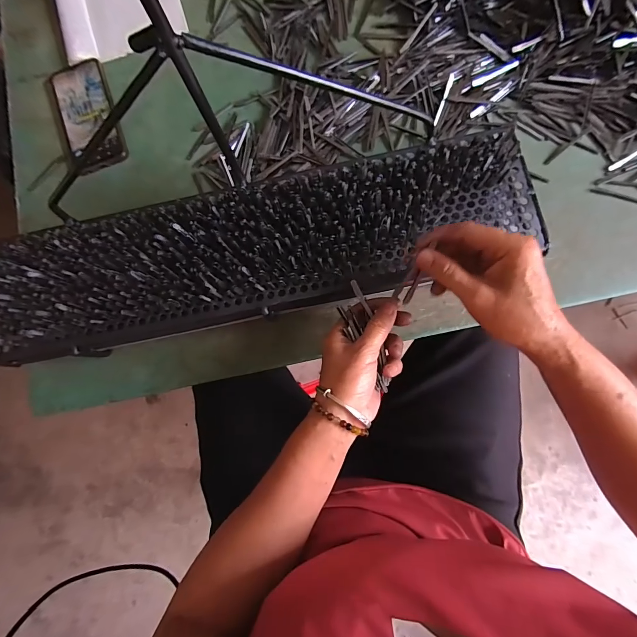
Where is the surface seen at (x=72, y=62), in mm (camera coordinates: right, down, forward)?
(-352, -367, 478)

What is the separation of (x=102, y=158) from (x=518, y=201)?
52.5cm

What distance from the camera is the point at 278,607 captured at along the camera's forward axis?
23.3cm

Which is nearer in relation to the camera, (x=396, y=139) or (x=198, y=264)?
(x=198, y=264)

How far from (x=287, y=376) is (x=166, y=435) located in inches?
28.72

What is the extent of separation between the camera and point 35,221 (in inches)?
18.30

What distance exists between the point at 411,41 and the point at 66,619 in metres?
1.69

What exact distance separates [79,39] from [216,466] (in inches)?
25.20

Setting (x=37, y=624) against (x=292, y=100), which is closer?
(x=292, y=100)

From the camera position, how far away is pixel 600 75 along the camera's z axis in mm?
408

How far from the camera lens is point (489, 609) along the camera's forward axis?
0.20 meters

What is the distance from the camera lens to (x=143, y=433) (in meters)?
1.03

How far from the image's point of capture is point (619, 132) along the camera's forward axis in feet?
1.34

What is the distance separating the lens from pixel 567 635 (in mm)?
188

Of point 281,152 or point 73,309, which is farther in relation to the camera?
point 281,152

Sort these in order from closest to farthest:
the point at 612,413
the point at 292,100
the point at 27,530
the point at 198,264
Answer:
the point at 612,413
the point at 198,264
the point at 292,100
the point at 27,530

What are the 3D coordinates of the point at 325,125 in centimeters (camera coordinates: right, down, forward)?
(0.9, -25.3, 43.8)

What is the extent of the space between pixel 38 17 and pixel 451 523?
0.88 m

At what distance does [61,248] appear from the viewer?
1.165 ft

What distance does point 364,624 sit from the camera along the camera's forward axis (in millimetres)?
200

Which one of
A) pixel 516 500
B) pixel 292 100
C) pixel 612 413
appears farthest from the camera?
pixel 292 100

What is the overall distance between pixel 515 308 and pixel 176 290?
1.004ft

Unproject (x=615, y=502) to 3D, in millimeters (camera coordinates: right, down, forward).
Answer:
(260, 161, 293)
